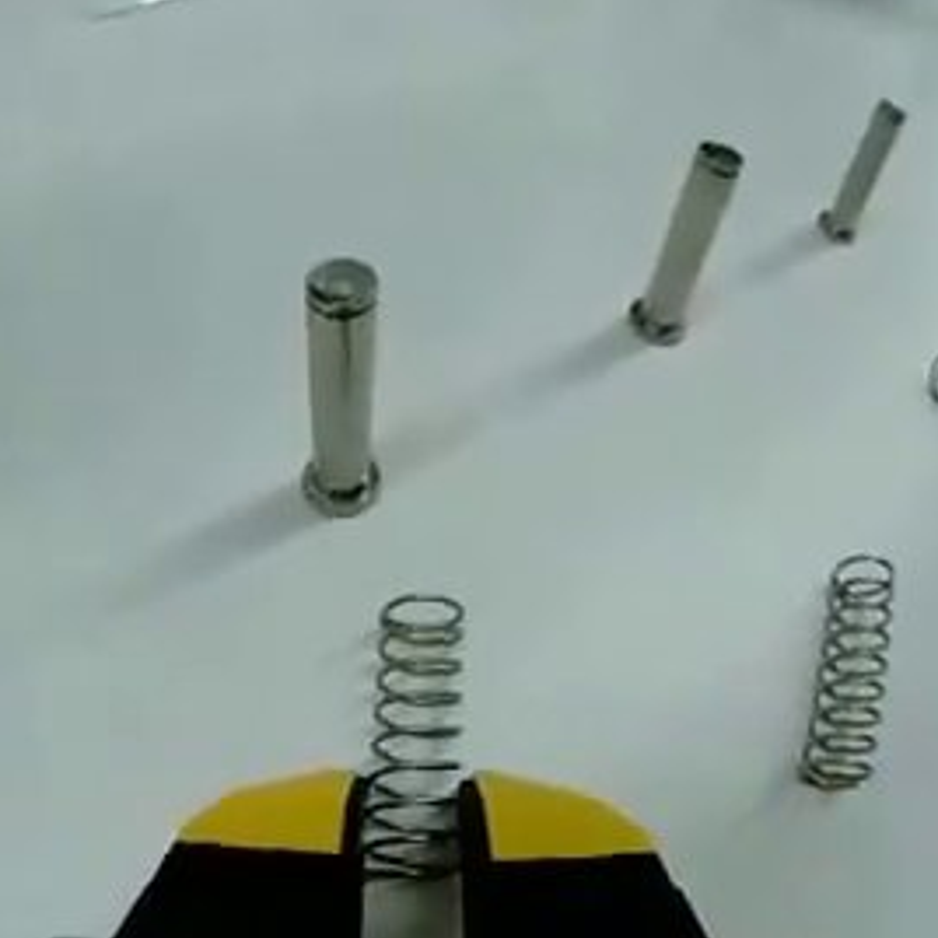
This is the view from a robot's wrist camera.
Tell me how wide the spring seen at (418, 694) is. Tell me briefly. That'd be about 16 mm.
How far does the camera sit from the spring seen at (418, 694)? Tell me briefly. The spring seen at (418, 694) sits about 132 mm away.
